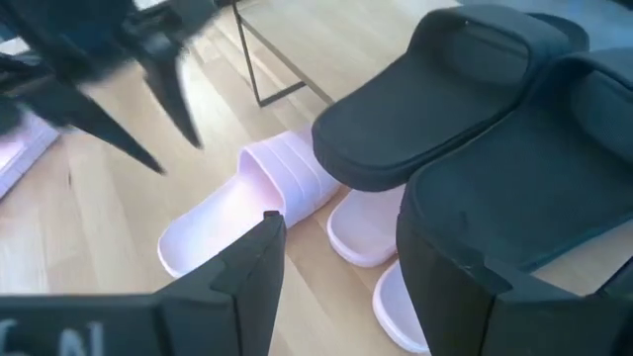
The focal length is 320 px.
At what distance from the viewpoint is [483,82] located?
0.760 feet

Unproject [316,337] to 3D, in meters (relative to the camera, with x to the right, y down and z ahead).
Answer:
(0.001, 0.150, 0.299)

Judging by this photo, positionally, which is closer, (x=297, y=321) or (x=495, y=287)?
(x=495, y=287)

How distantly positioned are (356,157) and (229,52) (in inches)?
18.56

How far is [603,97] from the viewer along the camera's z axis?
7.47 inches

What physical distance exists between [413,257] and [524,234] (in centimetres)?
11.2

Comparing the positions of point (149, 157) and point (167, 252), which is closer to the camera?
point (149, 157)

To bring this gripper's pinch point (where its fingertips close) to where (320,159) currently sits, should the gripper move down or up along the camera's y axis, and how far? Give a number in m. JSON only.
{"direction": "up", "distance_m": 0.030}

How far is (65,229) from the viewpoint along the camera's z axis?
0.387 metres

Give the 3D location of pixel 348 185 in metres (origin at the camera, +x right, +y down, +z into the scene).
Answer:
(0.020, 0.005, 0.201)

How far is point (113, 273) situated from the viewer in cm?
34.9

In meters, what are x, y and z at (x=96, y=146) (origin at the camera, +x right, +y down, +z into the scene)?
(-0.323, -0.045, 0.468)

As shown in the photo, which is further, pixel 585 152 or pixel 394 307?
pixel 394 307

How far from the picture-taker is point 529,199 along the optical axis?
0.586 ft

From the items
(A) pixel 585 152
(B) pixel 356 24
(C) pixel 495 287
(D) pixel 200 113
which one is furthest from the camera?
(D) pixel 200 113

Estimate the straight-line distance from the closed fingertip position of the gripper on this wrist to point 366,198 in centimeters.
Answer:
25.9

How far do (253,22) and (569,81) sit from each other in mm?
300

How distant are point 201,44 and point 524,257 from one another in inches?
24.18

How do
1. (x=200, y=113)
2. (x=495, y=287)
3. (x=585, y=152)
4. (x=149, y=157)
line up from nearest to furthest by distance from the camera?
(x=495, y=287) → (x=585, y=152) → (x=149, y=157) → (x=200, y=113)

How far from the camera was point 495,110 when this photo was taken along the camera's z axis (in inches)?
8.53

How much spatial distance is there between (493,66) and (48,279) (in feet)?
1.566

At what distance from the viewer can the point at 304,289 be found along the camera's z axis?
0.325 meters

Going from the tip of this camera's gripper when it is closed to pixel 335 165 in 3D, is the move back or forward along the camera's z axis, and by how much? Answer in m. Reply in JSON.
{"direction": "forward", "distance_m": 0.091}

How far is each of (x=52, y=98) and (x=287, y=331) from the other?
0.264m

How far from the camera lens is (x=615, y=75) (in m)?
0.172

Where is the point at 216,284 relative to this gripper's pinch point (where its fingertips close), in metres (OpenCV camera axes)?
(-0.029, 0.002, -0.049)

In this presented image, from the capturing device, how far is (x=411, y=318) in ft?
0.939
